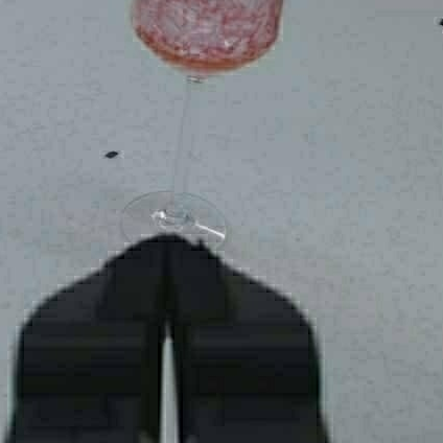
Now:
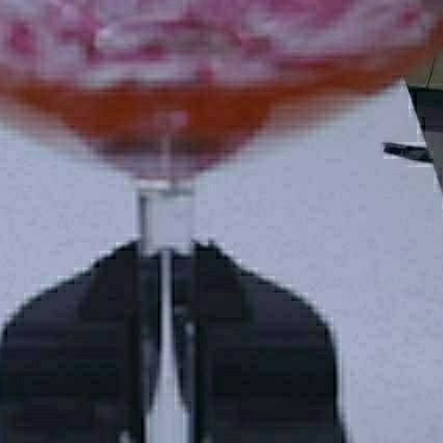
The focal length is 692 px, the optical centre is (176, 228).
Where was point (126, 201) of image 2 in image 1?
hidden
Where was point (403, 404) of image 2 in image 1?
[392, 142]
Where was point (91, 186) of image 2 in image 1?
hidden
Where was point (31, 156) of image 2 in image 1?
out of view
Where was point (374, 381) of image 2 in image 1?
[376, 130]
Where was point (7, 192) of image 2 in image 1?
hidden
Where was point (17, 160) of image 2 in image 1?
out of view
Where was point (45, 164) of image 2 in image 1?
out of view
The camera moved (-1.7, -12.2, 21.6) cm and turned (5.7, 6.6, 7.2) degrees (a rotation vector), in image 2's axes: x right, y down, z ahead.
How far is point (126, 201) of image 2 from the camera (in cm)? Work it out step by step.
In image 1: hidden, so can't triangulate
Depth: about 53.8 cm
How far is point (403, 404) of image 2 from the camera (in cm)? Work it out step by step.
In image 1: (392, 142)
Lens distortion: small
Corrected for the turn = (392, 142) rotated by (-5.7, -6.6, -7.2) degrees = (298, 192)
Disparity in y = 192 - 404 = -212 px
Pixels from centre = 192 - 228 = -36 px
Depth = (focal length * move down - pixels from centre * move ahead) / disparity = (692 * (-12.2) - (-36) * 21.6) / (-212) = (-8442.4 - (-777.6)) / (-212) = -7664.8 / (-212) = 36.2 cm
